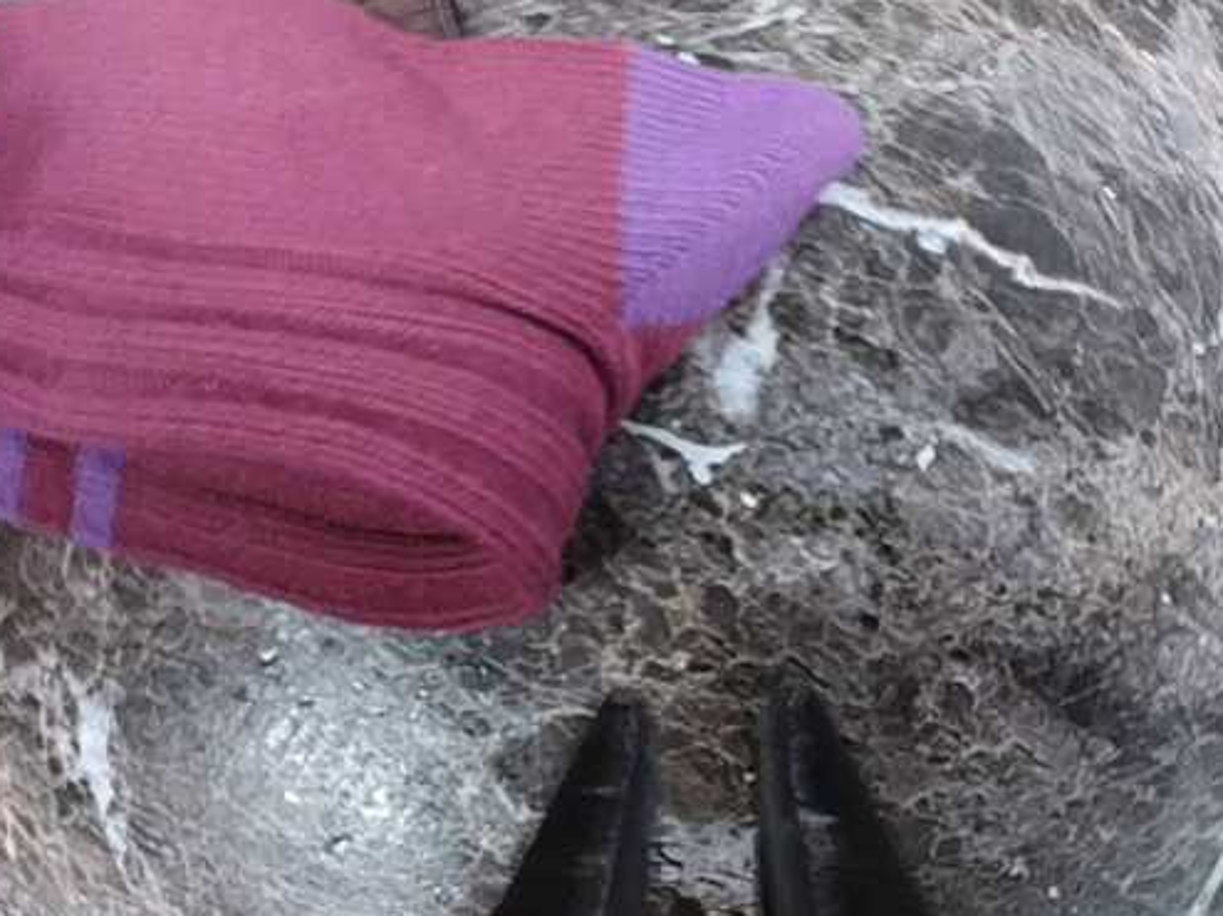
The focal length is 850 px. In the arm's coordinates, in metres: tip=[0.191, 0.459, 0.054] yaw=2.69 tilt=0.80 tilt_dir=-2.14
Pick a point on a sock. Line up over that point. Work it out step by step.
Sock: at (305, 310)
Spot straight below the gripper: (675, 688)
Offset right in the picture ~ -0.046 m
Offset up in the picture ~ 0.044 m
Picture right, in the arm's axes = (cos(yaw), sin(yaw)) = (cos(2.69), sin(2.69)) = (-0.900, 0.436)
Picture up, in the arm's axes = (-sin(yaw), cos(yaw)) = (-0.436, -0.900)
Move = offset right * picture right + offset up * picture up = -0.046 * (-0.900, 0.436) + 0.044 * (-0.436, -0.900) = (0.022, -0.060) m
Goal = tip + move = (0.191, 0.459) + (0.022, -0.060) = (0.213, 0.399) m
Length of the move = sqrt(0.022**2 + (-0.060)**2) = 0.064 m
Already lined up (within 0.02 m)? 0.064 >= 0.02, so no
